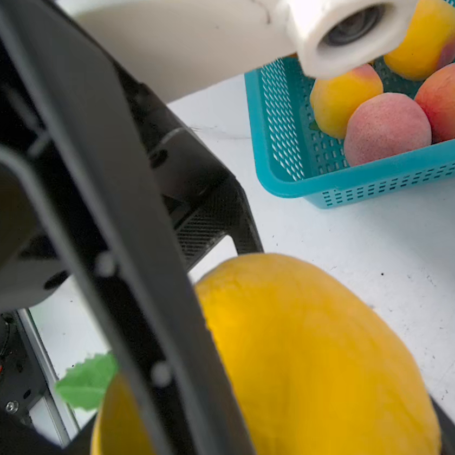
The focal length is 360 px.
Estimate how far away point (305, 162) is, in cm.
42.0
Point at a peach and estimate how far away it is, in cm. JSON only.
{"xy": [387, 129], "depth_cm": 32.1}
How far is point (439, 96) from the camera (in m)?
0.34
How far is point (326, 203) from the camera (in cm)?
37.3
